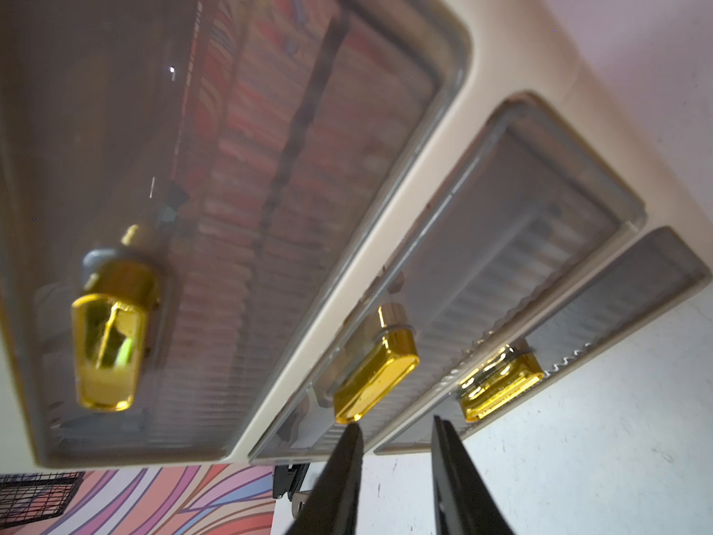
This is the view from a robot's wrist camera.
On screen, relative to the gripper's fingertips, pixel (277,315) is higher.
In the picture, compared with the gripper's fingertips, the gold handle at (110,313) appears higher.
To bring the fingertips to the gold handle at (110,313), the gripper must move 6.5 cm left, 5.0 cm up and 0.8 cm back.
